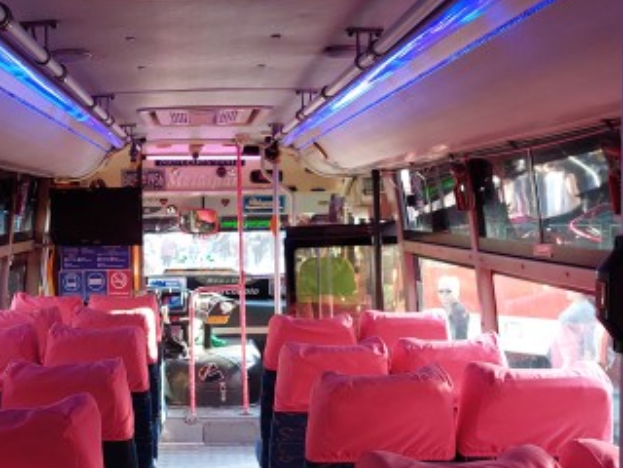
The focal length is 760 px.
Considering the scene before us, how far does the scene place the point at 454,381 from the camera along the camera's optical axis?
13.3 feet

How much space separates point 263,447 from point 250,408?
2.28 metres

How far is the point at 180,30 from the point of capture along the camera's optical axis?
385cm

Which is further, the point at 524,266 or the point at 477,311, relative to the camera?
the point at 477,311

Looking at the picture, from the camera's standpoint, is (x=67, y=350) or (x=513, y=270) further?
(x=513, y=270)

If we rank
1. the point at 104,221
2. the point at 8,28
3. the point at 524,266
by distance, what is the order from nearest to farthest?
1. the point at 8,28
2. the point at 524,266
3. the point at 104,221

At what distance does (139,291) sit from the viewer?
914cm

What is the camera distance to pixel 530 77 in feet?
10.5

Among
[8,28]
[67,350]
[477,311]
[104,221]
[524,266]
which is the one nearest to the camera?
[8,28]

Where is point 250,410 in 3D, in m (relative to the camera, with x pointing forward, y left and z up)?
(7.01, 0.57, -1.65)

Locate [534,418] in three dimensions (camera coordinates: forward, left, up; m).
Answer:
(2.90, -0.81, -0.68)

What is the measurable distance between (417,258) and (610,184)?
3867 mm

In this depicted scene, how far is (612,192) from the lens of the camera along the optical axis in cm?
395

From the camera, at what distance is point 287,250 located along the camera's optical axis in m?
7.94

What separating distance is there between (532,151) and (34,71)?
2.97m

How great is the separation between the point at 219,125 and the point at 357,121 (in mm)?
2480

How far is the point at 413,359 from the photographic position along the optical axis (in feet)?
13.5

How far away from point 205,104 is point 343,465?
418cm

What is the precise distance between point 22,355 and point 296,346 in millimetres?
1690

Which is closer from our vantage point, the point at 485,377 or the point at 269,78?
the point at 485,377

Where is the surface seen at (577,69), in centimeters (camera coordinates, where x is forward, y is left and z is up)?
(291, -91, 57)

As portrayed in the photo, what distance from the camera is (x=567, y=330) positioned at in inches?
203

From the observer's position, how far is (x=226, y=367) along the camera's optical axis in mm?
9027
